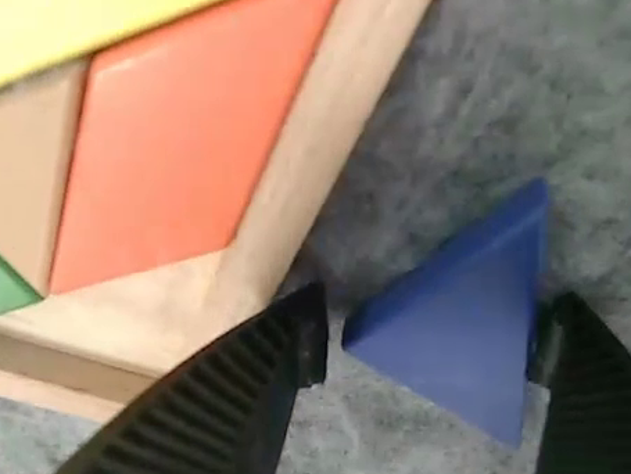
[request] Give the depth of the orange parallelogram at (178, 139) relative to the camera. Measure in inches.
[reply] Approximately 3.6 in
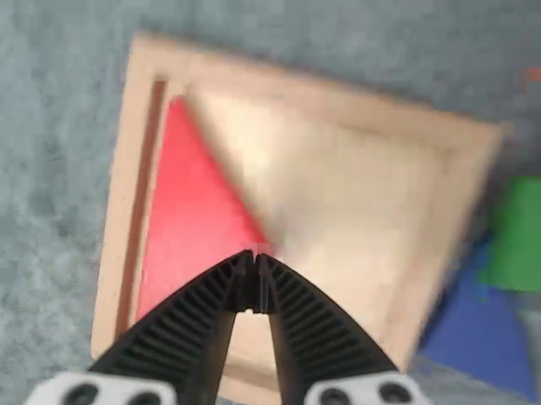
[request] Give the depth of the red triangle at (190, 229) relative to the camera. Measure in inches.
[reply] Approximately 6.4 in
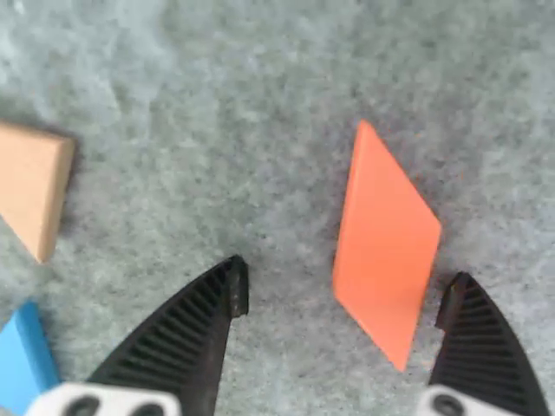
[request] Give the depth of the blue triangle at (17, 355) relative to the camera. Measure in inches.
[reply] Approximately 4.9 in
